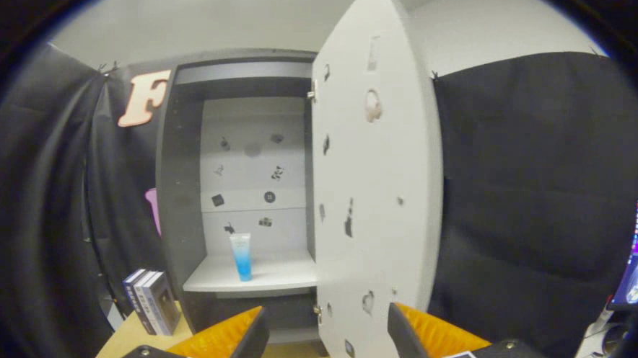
Does the upright tube at pixel (242, 256) fall at a range of less than 120 centimetres from the camera? Yes or no?
Answer:
Yes
The point at (311, 279) and the point at (472, 135): which one is nearer to the camera?
Answer:
The point at (311, 279)
The point at (287, 119) closer than 50 centimetres to the lens? Yes or no?
Answer:
No
What is the range offset of the point at (155, 86) behind the point at (169, 155) in cm?
Answer:
24.1 centimetres
how far is the upright tube at pixel (242, 256) from the point at (287, 119) in real life
Measure in cm.
Answer:
54.5 centimetres
